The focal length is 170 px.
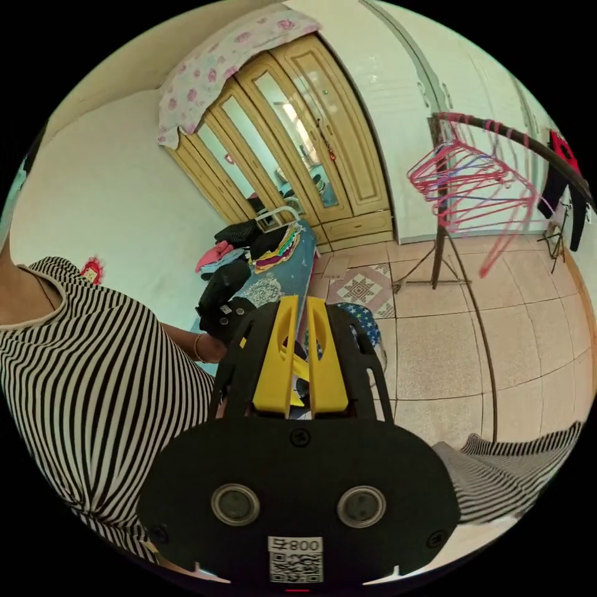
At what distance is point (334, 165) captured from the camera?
3.386 feet

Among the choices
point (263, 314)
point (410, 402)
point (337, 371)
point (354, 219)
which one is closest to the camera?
point (337, 371)

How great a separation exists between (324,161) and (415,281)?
3.570 feet

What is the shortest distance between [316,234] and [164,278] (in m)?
1.343

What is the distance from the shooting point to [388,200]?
3.775 feet

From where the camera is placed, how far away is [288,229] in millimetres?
1299

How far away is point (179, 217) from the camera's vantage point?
3.846ft

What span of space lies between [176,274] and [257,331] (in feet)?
4.887

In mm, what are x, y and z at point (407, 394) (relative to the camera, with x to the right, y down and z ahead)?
(583, 501, 767)

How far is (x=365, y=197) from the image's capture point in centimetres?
117.6

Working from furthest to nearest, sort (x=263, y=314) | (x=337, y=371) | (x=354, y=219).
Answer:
(x=354, y=219)
(x=263, y=314)
(x=337, y=371)

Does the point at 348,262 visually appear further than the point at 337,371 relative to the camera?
Yes

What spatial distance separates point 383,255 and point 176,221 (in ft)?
5.864

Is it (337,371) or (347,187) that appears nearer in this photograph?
(337,371)

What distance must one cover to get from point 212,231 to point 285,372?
5.896 feet

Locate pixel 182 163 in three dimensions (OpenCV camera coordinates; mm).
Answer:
(-1057, -1238, 1038)

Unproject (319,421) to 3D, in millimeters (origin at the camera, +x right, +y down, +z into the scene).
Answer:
(6, 38, 48)

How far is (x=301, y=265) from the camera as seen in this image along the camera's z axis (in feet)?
4.082

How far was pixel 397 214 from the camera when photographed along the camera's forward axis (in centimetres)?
114.4

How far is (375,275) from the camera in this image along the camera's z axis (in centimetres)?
130.4

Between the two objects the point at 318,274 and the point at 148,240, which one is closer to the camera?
the point at 148,240

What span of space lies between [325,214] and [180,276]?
1.314 metres

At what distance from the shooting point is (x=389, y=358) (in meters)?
0.928
